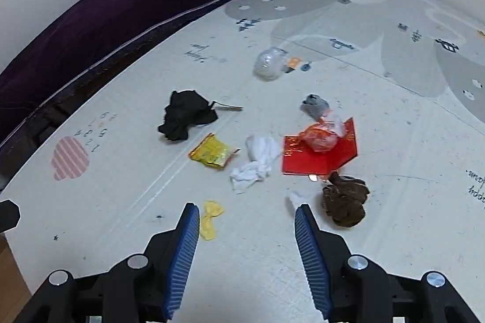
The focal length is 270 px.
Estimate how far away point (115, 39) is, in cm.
71.8
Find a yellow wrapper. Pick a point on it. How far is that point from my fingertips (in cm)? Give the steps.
Where the fingertips would meet: pixel (248, 218), depth ≈ 12.9 cm
Yellow wrapper: pixel (214, 153), depth ≈ 49.7 cm
Ahead = object depth − fingertip depth = 49.7 − 12.9 = 36.8 cm
Right of the fingertips ≈ -6.1 cm
Down from the fingertips ≈ -1.8 cm
Total distance = √(ahead² + right² + down²) = √(36.8² + (-6.1)² + (-1.8)²) = 37.3 cm
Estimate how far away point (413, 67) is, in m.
0.630
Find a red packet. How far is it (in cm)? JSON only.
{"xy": [299, 159], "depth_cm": 50.0}
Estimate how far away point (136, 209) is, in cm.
46.7
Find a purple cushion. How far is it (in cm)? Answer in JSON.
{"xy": [113, 16], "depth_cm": 69.1}
